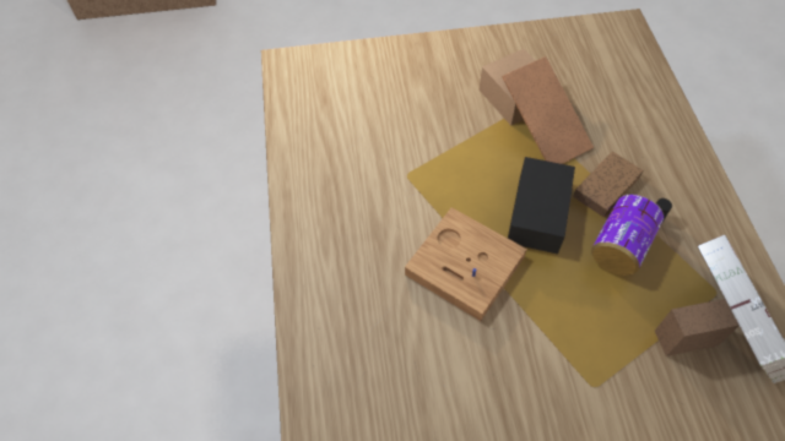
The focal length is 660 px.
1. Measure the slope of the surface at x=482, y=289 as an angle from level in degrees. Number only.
0
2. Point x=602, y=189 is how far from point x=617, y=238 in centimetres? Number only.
13.4
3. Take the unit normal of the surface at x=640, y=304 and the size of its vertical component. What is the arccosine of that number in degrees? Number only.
0
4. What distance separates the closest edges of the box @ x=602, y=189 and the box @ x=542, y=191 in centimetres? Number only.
0.9
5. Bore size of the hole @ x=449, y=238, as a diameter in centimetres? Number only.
3.7
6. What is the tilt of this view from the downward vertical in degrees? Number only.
33
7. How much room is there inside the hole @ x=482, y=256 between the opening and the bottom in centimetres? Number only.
0.7
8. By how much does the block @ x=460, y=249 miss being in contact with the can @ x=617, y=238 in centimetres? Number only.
9.8
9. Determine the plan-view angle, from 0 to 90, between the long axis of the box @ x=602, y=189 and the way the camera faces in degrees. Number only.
44
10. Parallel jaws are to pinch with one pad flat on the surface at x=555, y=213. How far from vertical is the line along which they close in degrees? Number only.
0
